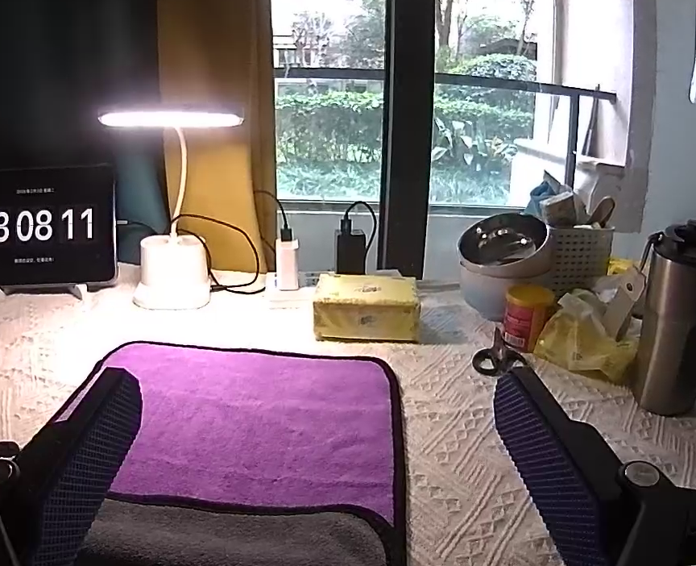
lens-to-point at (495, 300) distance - 0.588 metres
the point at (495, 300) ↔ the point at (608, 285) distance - 0.143 metres
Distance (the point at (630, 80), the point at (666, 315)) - 2.158 metres
